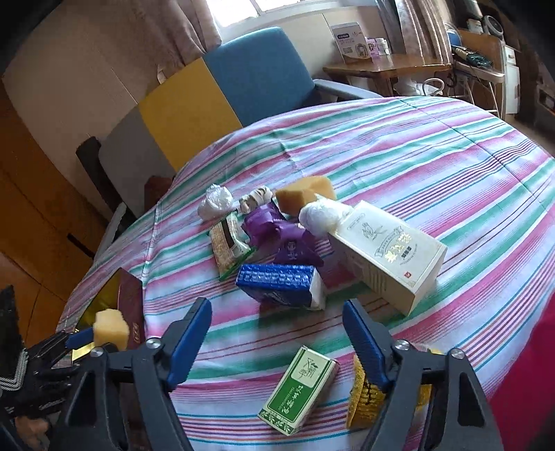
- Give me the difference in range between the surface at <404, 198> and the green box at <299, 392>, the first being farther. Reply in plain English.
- The range offset of the surface at <404, 198> beyond the green box at <299, 392> is 0.103 m.
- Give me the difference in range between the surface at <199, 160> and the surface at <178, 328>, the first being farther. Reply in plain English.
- The range offset of the surface at <199, 160> beyond the surface at <178, 328> is 0.405 m.
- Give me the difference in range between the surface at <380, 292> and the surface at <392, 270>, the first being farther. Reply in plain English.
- The range offset of the surface at <380, 292> beyond the surface at <392, 270> is 0.034 m.
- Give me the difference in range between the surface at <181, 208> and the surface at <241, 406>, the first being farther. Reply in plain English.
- The range offset of the surface at <181, 208> beyond the surface at <241, 406> is 0.287 m.
